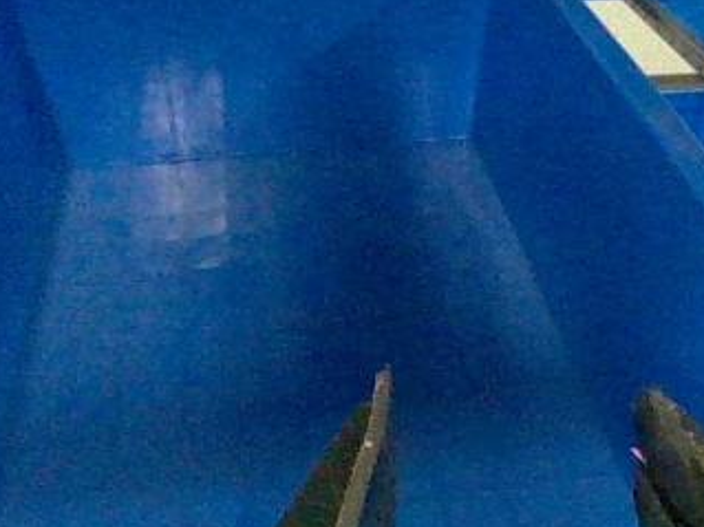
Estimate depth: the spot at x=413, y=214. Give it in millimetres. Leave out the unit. 616
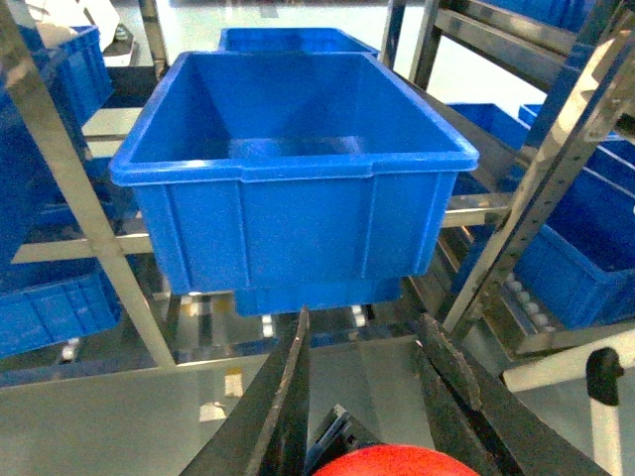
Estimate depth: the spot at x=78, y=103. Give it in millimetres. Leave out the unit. 848
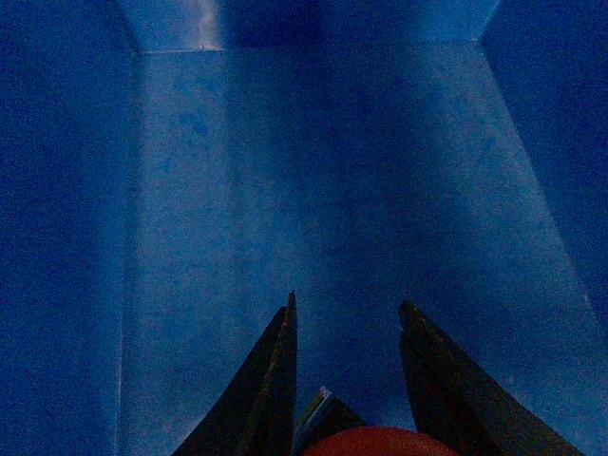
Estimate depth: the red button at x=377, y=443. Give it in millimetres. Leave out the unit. 65
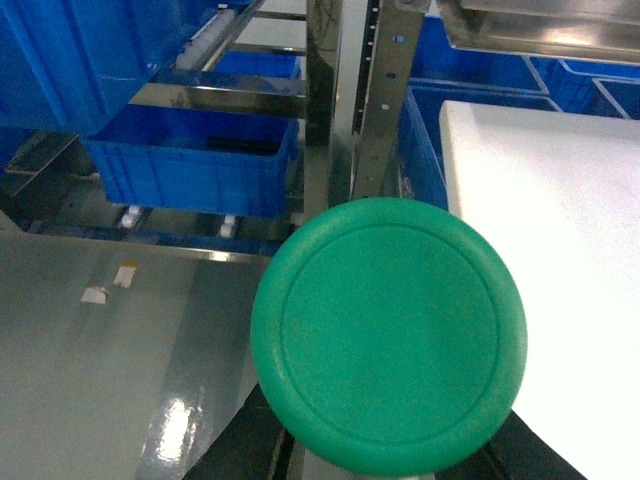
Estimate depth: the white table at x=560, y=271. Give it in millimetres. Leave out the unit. 331
